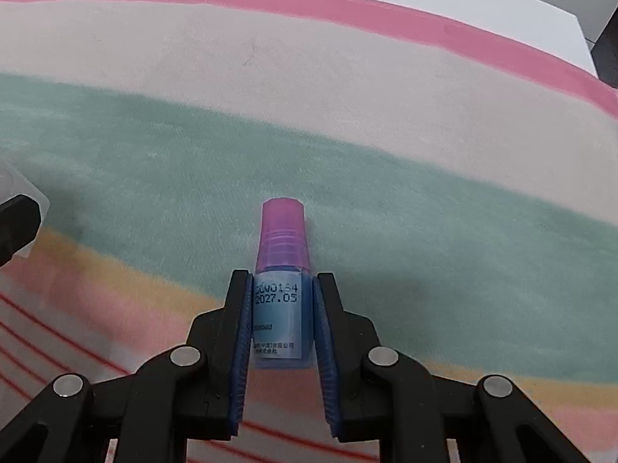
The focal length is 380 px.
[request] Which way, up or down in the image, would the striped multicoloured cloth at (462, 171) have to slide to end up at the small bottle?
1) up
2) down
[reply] 2
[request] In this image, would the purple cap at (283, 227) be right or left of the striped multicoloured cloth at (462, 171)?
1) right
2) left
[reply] 2
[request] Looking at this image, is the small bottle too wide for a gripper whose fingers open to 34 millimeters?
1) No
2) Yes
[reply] 1
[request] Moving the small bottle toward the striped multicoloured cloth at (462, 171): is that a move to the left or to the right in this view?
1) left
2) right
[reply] 2
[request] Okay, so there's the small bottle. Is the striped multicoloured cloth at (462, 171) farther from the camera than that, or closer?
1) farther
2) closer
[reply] 1
